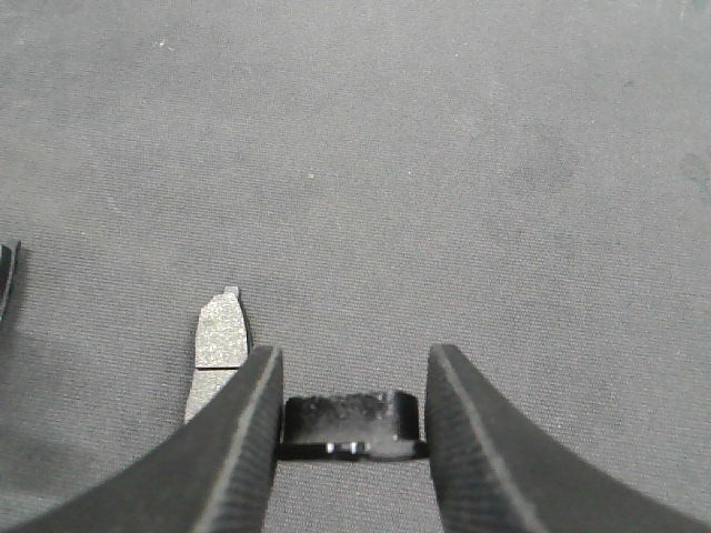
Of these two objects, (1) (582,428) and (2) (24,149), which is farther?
(2) (24,149)

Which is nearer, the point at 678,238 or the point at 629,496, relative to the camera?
the point at 629,496

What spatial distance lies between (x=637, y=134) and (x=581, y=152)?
0.04 metres

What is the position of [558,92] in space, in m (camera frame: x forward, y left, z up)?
(0.429, -0.159, 0.122)

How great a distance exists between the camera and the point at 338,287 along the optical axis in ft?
1.20

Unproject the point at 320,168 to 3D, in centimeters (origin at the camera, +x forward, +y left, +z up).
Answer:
(40.6, 2.3, 6.0)

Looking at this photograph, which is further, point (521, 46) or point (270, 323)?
point (521, 46)

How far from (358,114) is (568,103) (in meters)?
0.16

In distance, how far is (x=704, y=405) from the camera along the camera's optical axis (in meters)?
0.33

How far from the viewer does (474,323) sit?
13.90 inches

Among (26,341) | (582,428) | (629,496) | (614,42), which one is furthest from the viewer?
(614,42)

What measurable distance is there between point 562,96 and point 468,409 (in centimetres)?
39.6

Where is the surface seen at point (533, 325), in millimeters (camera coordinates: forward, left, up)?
(351, -115, -48)

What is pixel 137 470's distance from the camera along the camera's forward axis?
72 millimetres

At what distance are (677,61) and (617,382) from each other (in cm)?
26.9

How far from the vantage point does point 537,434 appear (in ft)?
0.26

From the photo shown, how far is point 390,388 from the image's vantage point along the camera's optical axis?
338mm

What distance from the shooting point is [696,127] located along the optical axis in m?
0.41

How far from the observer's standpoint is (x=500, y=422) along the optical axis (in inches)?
3.28

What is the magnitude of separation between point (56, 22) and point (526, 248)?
0.43 meters

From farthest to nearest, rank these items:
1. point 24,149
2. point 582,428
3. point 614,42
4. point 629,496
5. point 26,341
1. point 614,42
2. point 24,149
3. point 26,341
4. point 582,428
5. point 629,496

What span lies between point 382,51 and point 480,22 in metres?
0.09

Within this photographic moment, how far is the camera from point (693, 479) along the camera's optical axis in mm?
311
